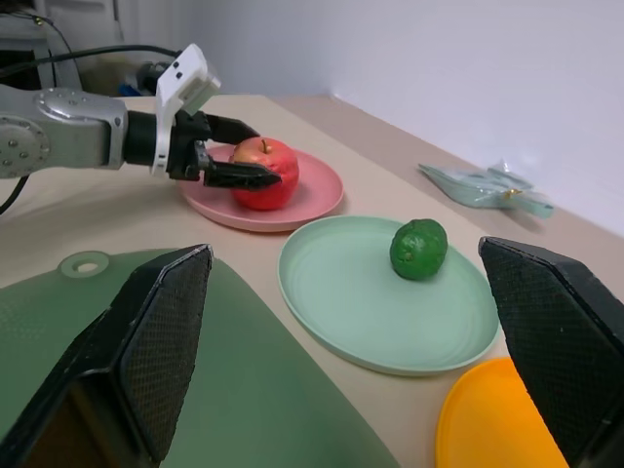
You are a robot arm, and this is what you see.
Does pixel (220, 132) fall at a range of less than 30 cm from the camera? Format: JSON
=> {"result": false}
Does pixel (528, 209) fall at a range of less than 30 cm from the camera? Format: JSON
=> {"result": false}
From the camera, how far is pixel (560, 318) in cm? Format: JSON
=> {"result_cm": 7}
What's the as-the-crow-flies distance from pixel (303, 255) to pixel (220, 132) in cm? Format: JSON
=> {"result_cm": 17}
How far apart, point to point, are pixel (560, 318) and pixel (235, 279) in cm? Format: JSON
=> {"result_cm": 28}
From the camera's point of view, is pixel (303, 255) more than 21 cm away? Format: JSON
=> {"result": true}
Pixel (66, 118) and pixel (305, 205): how much farther off is the second one in cm? Format: JSON
=> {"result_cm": 15}
distance from camera to pixel (235, 279) in cm? Format: JSON
=> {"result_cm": 33}
